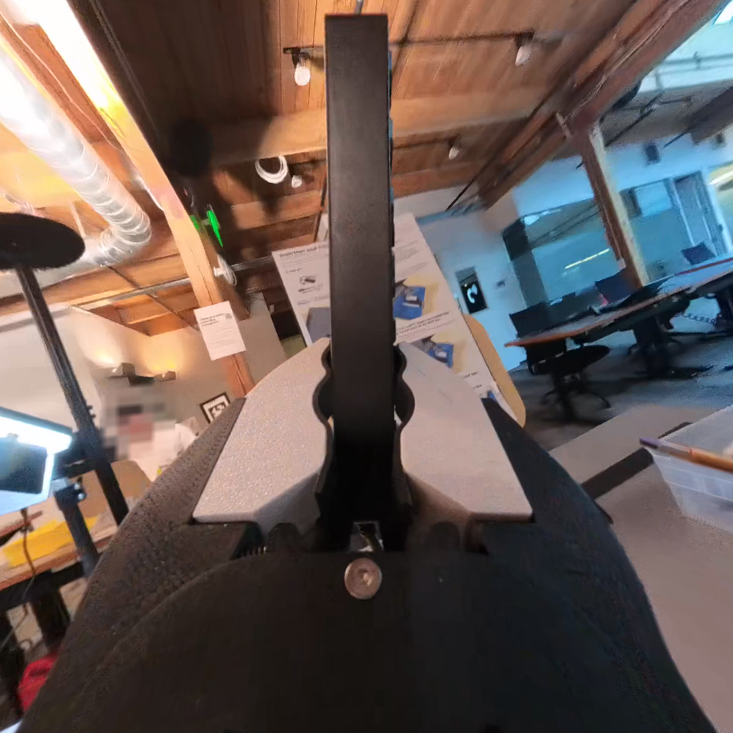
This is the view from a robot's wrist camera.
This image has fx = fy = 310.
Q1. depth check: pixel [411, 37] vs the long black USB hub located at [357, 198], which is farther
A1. Pixel [411, 37].

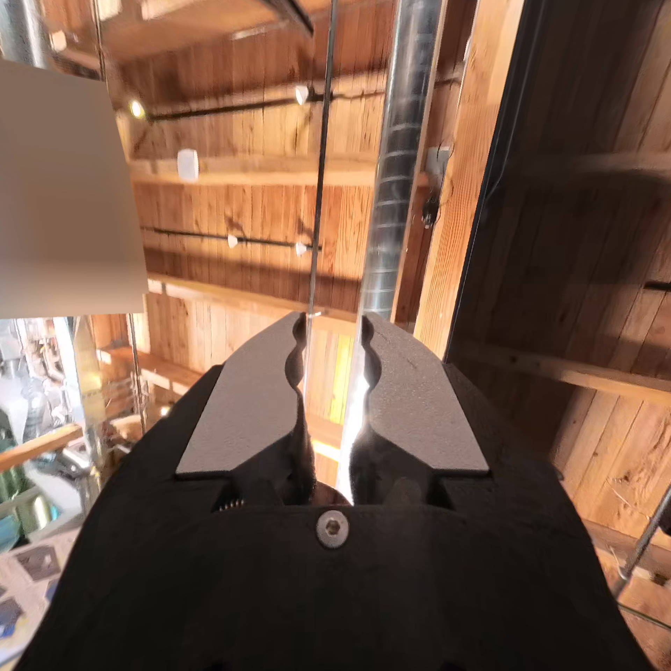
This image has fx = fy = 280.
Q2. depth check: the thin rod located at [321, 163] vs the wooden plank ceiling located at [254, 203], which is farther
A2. The wooden plank ceiling.

